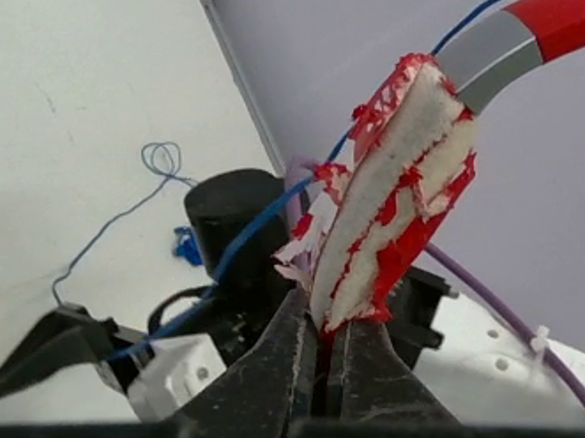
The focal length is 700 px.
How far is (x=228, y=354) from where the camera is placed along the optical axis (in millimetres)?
415

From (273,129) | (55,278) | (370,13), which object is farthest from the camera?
(273,129)

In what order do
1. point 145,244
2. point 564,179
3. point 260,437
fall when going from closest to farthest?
1. point 260,437
2. point 145,244
3. point 564,179

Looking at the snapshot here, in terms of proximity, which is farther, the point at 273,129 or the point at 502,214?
the point at 273,129

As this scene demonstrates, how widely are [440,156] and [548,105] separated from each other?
2.272ft

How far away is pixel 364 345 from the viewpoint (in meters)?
0.108

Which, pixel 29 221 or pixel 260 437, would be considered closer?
pixel 260 437

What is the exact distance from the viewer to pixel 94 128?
70.5cm

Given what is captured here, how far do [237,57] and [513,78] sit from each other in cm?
88.6

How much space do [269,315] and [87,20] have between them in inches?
18.40

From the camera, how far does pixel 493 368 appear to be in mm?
390

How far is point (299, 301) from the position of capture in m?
0.132

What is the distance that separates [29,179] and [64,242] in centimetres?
6.4

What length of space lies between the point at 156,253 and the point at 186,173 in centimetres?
11.3

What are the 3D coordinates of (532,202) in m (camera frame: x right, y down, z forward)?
(0.273, -0.019, 0.764)

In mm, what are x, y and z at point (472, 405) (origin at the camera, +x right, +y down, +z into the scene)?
(106, 110, 398)

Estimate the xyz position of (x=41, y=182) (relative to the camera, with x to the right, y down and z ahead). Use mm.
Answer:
(-221, -32, 639)

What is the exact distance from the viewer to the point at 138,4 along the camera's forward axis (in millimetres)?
825

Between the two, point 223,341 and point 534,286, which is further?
point 534,286

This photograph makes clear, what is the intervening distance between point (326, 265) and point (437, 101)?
0.108 ft

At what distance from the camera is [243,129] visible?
2.858 feet

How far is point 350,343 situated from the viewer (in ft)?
0.356

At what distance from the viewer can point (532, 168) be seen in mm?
758
